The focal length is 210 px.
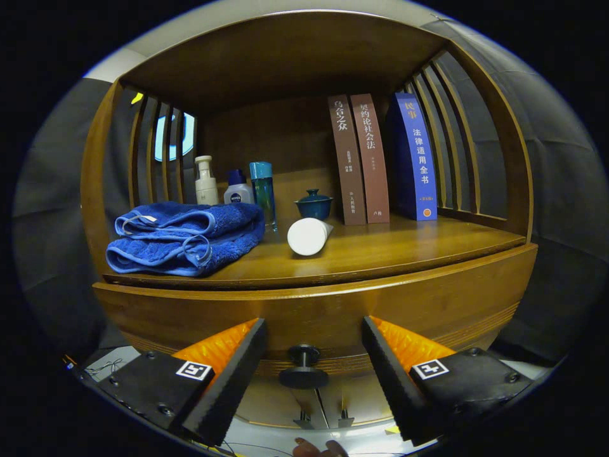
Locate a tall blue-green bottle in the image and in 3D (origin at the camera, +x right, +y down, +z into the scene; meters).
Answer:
[263, 190], at (-0.074, -0.078, 0.364)

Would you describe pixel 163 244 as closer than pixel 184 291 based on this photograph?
No

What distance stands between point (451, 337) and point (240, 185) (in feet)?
1.41

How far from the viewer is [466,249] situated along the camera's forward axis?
14.6cm

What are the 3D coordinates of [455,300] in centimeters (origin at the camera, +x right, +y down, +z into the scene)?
(12.2, 6.6, 12.5)

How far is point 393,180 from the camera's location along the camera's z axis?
1.297 feet

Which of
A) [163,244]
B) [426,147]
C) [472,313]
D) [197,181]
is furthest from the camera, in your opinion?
[197,181]

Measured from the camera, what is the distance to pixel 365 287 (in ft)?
0.42

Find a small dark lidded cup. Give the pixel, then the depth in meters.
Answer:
(314, 204), 0.368 meters

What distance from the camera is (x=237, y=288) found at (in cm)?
15.7

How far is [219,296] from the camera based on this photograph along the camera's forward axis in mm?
139

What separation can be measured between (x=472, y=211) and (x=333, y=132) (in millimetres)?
260

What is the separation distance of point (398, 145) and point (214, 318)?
1.288 feet

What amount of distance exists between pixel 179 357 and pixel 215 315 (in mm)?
63

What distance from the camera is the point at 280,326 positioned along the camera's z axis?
0.13 metres

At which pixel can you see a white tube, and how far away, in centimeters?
[308, 235], 20.0 centimeters

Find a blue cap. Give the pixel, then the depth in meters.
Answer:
(236,176), 0.391 meters

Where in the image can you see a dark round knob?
(303, 368)

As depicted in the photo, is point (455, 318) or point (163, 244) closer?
point (455, 318)

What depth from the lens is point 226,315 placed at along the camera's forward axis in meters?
0.13

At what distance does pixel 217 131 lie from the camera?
1.546ft

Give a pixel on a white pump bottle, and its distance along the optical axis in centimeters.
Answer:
(205,181), 37.1 centimeters

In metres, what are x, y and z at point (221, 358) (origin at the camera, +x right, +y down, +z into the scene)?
(-0.045, 0.076, 0.080)
